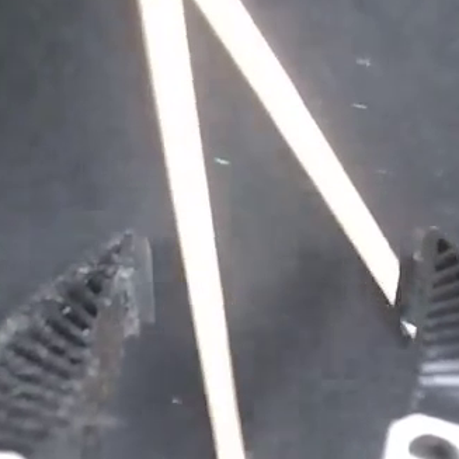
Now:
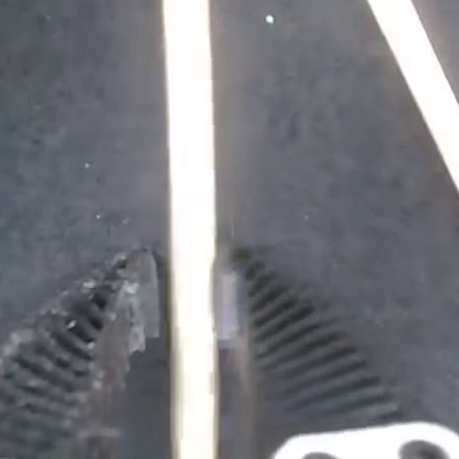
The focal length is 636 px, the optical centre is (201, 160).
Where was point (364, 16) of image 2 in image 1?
[286, 152]
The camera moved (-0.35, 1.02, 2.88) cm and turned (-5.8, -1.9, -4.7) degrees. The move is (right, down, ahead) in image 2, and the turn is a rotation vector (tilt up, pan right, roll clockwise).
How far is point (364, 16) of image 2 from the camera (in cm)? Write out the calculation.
Match in image 1: (286, 152)
Lens distortion: small
Without the rotation = (286, 152) rotated by (5.8, 1.9, 4.7) degrees = (311, 95)
Parallax in y = 95 - 16 = 79 px
Pixels from centre = 95 - 160 = -65 px
Depth = (focal length * move down - pixels from centre * move ahead) / parallax = (636 * 1.02 - (-65) * 2.88) / 79 = (648.72 - (-187.2)) / 79 = 835.92 / 79 = 10.6 cm
